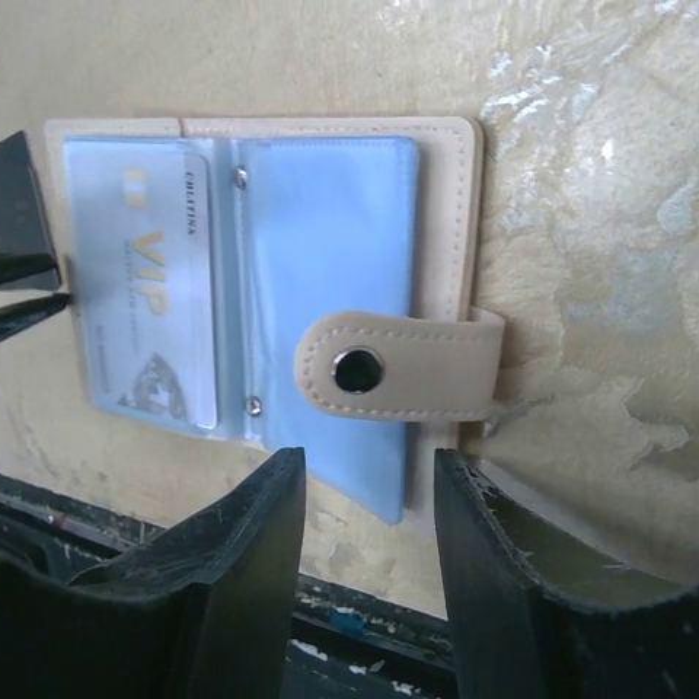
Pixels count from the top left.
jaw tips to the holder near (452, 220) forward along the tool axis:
0.04 meters
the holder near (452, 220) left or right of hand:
Right
